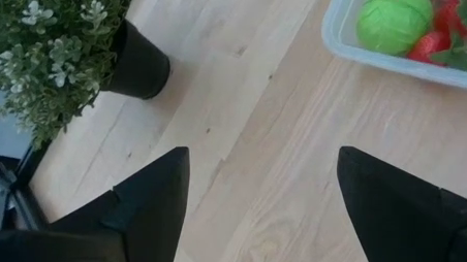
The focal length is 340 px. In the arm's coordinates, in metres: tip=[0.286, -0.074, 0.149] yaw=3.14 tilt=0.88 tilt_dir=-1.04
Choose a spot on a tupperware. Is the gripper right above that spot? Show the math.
Tupperware: pixel (440, 0)
Spot straight below the gripper: (370, 203)
Gap right in the picture ~ 0.072 m
Gap up in the picture ~ 0.138 m
Picture right, in the arm's axes = (cos(yaw), sin(yaw)) = (cos(3.14), sin(3.14)) = (-1.000, 0.002)
Picture up, in the arm's axes = (-sin(yaw), cos(yaw)) = (-0.002, -1.000)
Move = gap right * picture right + gap up * picture up = 0.072 * (-1.000, 0.002) + 0.138 * (-0.002, -1.000) = (-0.072, -0.138) m
Goal = tip + move = (0.286, -0.074) + (-0.072, -0.138) = (0.214, -0.212) m
Length of the move = sqrt((-0.072)**2 + (-0.138)**2) = 0.156 m
Lined up (within 0.02 m)? 0.156 >= 0.02, so no
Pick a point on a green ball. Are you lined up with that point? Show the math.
Green ball: pixel (394, 20)
Spot straight below the gripper: (370, 203)
Gap right in the picture ~ 0.040 m
Gap up in the picture ~ 0.117 m
Picture right, in the arm's axes = (cos(yaw), sin(yaw)) = (cos(3.14), sin(3.14)) = (-1.000, 0.002)
Picture up, in the arm's axes = (-sin(yaw), cos(yaw)) = (-0.002, -1.000)
Move = gap right * picture right + gap up * picture up = 0.040 * (-1.000, 0.002) + 0.117 * (-0.002, -1.000) = (-0.040, -0.117) m
Goal = tip + move = (0.286, -0.074) + (-0.040, -0.117) = (0.246, -0.191) m
Length of the move = sqrt((-0.040)**2 + (-0.117)**2) = 0.124 m
Lined up (within 0.02 m)? 0.124 >= 0.02, so no
